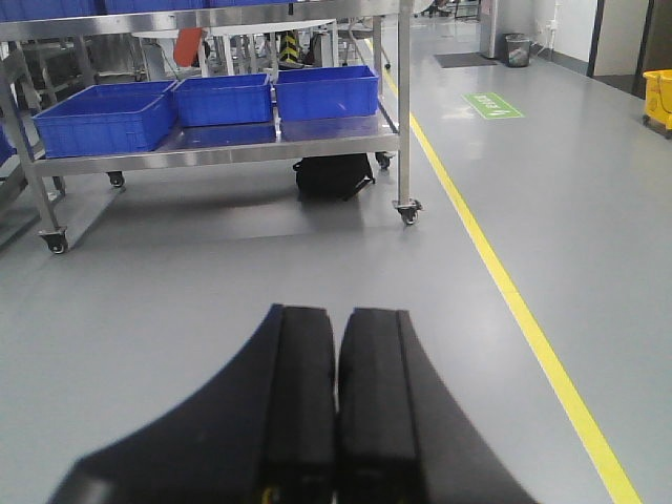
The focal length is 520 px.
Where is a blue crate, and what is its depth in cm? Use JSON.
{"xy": [232, 99], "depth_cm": 223.7}
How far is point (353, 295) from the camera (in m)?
1.71
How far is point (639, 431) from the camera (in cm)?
117.9
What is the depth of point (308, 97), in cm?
224.1
